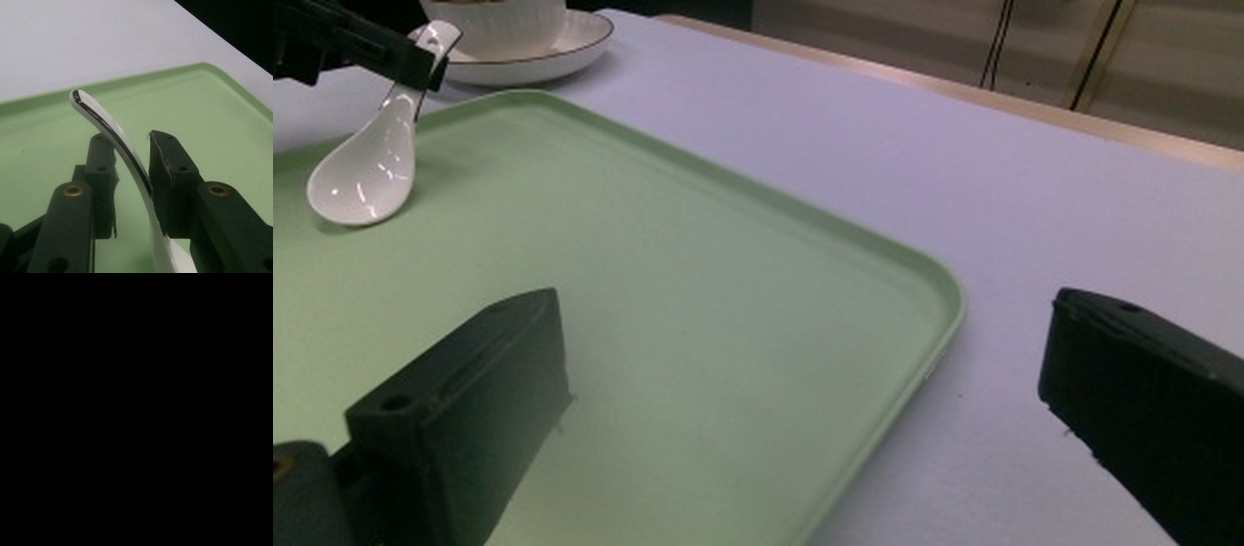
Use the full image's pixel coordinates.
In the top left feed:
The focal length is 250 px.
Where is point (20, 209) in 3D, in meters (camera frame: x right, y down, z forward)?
(-0.062, 0.040, 0.126)

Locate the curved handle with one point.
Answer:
(112, 124)

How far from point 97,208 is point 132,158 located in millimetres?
24

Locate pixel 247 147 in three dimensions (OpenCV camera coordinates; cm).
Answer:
(12.1, 1.2, 28.9)

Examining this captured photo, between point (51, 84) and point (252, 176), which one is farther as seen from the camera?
point (252, 176)

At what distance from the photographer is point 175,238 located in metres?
0.08

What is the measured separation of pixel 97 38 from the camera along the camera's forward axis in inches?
11.71

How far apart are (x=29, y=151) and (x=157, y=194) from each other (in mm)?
97

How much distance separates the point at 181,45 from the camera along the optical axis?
413mm

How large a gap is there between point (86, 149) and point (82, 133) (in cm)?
1.5

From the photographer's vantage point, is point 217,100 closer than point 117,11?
Yes

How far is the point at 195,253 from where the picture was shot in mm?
77

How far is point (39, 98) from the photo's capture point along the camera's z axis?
0.17 metres

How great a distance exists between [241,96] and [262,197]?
0.574 feet

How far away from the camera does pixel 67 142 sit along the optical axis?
0.559ft

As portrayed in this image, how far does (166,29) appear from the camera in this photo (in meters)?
0.43

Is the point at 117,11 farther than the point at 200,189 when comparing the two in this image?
Yes

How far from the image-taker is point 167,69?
0.975 feet
